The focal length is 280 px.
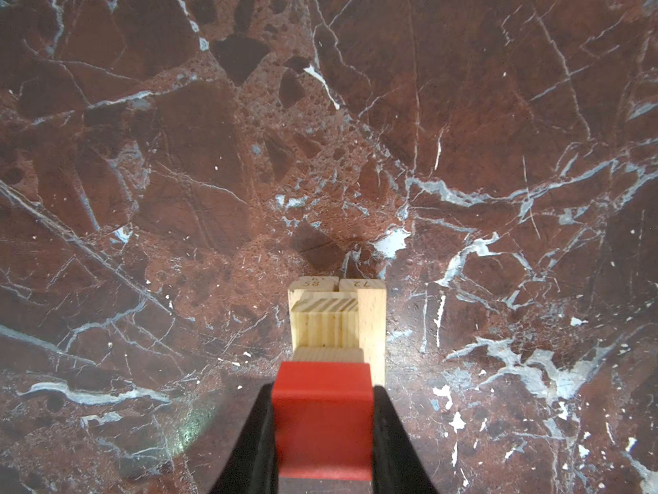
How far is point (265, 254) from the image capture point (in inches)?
6.96

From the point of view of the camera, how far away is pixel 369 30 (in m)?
0.146

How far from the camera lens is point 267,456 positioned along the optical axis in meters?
0.072

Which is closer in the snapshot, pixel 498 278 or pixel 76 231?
pixel 498 278

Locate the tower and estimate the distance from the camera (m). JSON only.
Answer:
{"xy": [337, 325], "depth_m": 0.117}

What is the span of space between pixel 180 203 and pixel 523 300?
8.59 inches

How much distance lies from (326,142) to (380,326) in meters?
0.100

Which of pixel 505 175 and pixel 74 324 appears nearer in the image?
pixel 505 175

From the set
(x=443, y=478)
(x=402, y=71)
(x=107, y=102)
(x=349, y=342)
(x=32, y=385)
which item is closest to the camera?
(x=349, y=342)

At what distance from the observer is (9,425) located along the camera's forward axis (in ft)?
0.753

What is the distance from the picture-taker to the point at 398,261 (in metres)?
0.169

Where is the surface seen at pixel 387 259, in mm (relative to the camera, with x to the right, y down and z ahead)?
(36, 7, 169)

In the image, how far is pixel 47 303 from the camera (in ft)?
0.662

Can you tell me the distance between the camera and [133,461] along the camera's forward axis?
22.3cm

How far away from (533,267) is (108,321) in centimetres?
28.2

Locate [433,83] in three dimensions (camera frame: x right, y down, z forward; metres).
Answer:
(0.056, -0.082, 0.147)

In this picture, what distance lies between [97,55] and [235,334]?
17.7cm

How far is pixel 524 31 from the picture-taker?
0.138m
